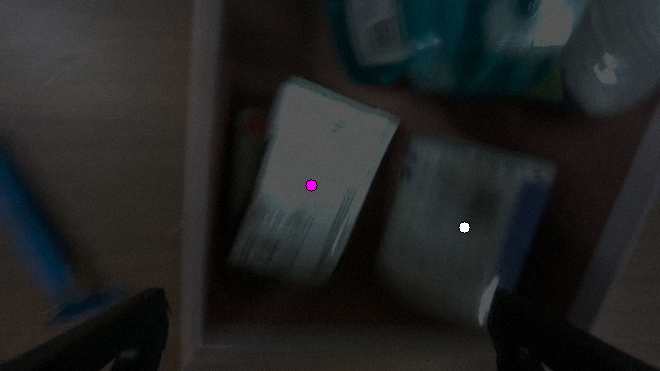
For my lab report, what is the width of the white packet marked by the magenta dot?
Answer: 5.0 cm
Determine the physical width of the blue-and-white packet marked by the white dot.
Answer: 6.9 cm
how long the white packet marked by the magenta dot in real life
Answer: 9.2 cm
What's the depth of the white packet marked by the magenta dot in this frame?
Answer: 15.2 cm
